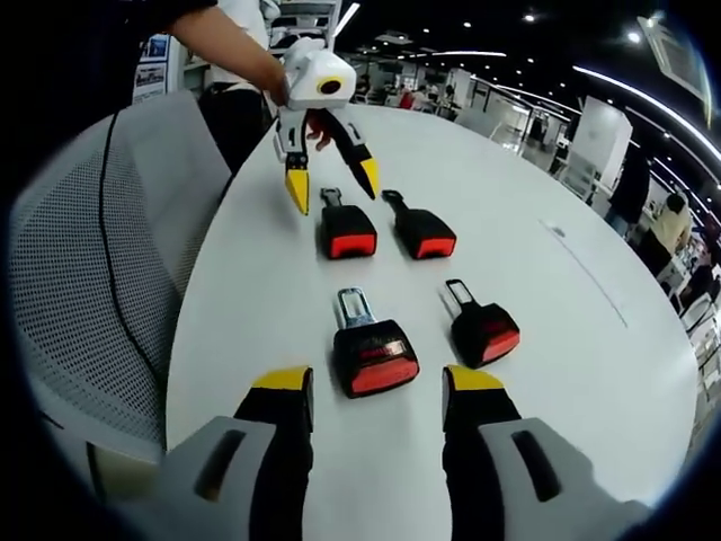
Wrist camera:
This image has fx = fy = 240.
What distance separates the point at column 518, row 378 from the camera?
Roughly 6.7 in.
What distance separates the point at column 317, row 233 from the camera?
Roughly 11.1 in.
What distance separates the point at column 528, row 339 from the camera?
Roughly 8.1 in.
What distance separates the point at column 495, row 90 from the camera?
Roughly 149.5 in.
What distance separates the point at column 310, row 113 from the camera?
Roughly 9.6 in.
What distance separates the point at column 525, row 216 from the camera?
Roughly 17.3 in.
